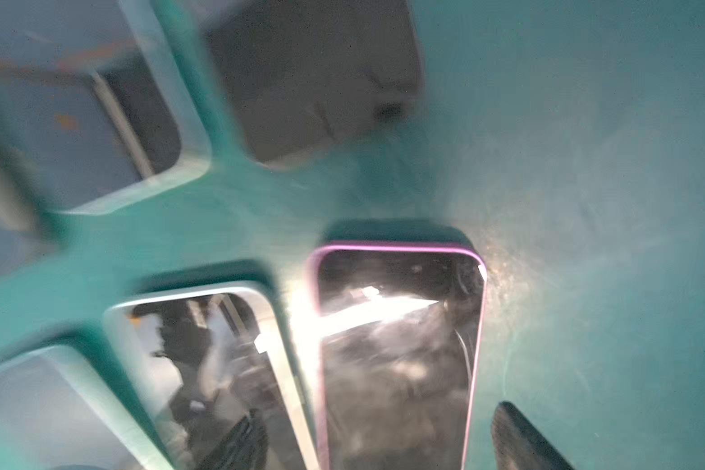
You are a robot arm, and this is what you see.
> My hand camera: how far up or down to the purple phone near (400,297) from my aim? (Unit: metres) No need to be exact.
0.01 up
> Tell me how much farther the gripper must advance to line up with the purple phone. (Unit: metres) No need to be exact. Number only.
0.05
